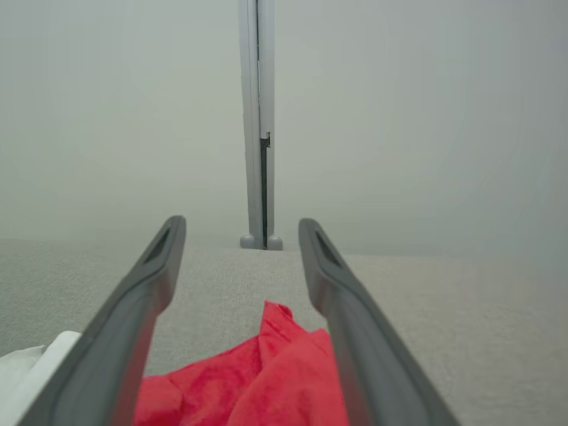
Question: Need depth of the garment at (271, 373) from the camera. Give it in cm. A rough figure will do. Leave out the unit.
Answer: 19

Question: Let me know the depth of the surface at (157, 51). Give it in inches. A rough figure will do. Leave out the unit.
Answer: 23

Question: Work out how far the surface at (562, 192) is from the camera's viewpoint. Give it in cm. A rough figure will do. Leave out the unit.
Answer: 65

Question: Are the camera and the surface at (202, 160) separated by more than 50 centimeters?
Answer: yes

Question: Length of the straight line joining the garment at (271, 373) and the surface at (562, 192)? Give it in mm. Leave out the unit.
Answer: 760

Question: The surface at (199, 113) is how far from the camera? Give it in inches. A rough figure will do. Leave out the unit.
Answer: 25

